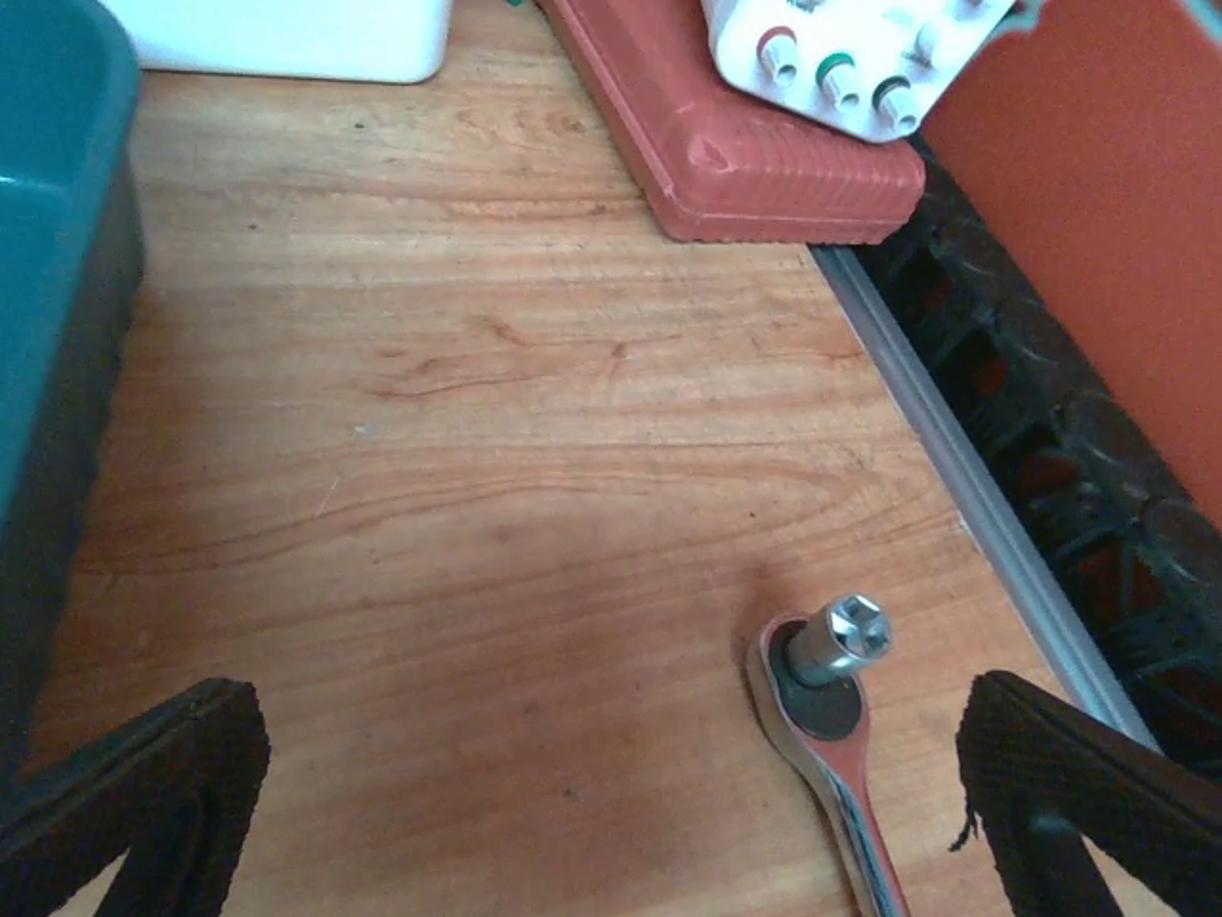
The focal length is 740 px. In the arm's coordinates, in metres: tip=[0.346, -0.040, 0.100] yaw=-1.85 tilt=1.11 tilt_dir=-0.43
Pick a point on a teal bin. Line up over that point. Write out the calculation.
Teal bin: pixel (69, 77)
Going straight down, the gripper lands at: (505, 823)
Gap right in the image ≈ -0.135 m
Gap up in the image ≈ 0.158 m
Image right, in the arm's axes = (cos(yaw), sin(yaw)) = (cos(-1.85), sin(-1.85)) = (-0.276, -0.961)
Image up, in the arm's axes = (-sin(yaw), cos(yaw)) = (0.961, -0.276)
Move = gap right × image right + gap up × image up = -0.135 × (-0.276, -0.961) + 0.158 × (0.961, -0.276) = (0.189, 0.086) m
Goal = tip + move = (0.346, -0.040) + (0.189, 0.086) = (0.535, 0.046) m
Distance to move = √(0.189² + 0.086²) = 0.208 m
Lined up to begin with (within 0.02 m)? 0.208 ≥ 0.02, so no
